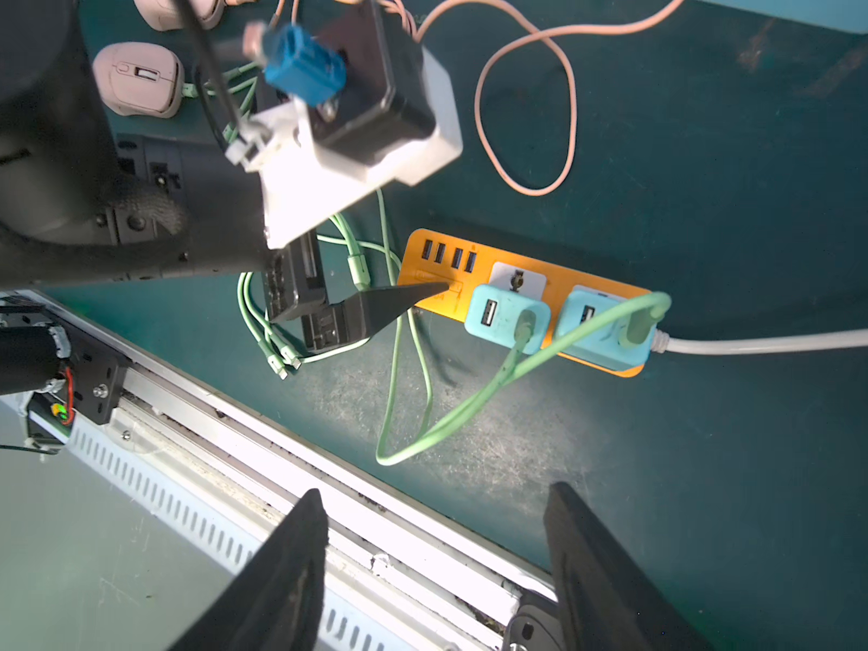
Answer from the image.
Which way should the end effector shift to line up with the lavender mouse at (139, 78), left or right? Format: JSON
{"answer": "left"}
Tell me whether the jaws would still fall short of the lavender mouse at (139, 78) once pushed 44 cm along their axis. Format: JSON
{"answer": false}
